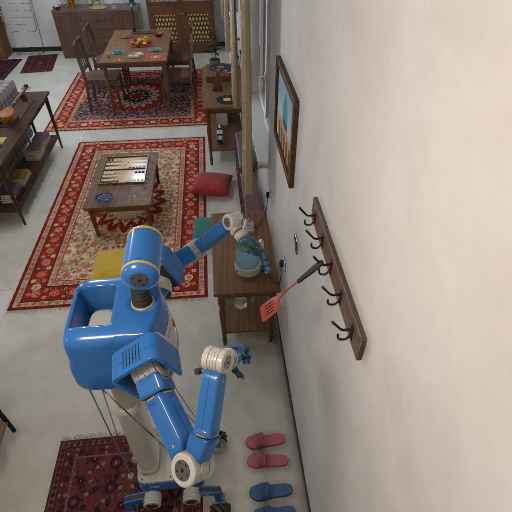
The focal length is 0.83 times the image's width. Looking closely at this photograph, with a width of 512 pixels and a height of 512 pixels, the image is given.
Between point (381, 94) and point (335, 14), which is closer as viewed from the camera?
point (381, 94)

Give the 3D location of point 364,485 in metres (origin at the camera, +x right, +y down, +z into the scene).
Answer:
(0.333, 0.704, 1.322)

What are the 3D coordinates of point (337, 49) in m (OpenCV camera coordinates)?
(0.248, -0.629, 1.313)

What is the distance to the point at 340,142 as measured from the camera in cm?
134.5

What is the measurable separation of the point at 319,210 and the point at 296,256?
0.70m

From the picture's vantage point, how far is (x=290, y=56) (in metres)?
2.12

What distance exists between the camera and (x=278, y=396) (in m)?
2.98

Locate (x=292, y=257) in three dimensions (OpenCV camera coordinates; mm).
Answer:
(208, 9, 2458)

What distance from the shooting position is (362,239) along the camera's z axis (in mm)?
1191

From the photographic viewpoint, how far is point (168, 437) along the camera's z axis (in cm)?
127.3

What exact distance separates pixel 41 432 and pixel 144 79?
6.14 meters

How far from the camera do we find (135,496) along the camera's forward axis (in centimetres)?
228.4

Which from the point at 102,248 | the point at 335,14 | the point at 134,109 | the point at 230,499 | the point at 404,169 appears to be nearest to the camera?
the point at 404,169

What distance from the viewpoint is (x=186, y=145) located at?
5.61 meters

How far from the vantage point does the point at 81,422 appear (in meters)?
2.85

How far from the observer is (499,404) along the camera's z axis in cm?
62.1

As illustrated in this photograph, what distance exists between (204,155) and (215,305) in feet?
8.19

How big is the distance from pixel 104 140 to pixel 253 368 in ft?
13.18

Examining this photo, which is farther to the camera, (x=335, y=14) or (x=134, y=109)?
(x=134, y=109)

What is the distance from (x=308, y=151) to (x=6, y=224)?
3774 mm

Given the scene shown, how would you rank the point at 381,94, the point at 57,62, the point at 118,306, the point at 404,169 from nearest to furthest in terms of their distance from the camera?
the point at 404,169, the point at 381,94, the point at 118,306, the point at 57,62

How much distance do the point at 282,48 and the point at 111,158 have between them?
2.81m

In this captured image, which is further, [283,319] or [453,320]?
[283,319]
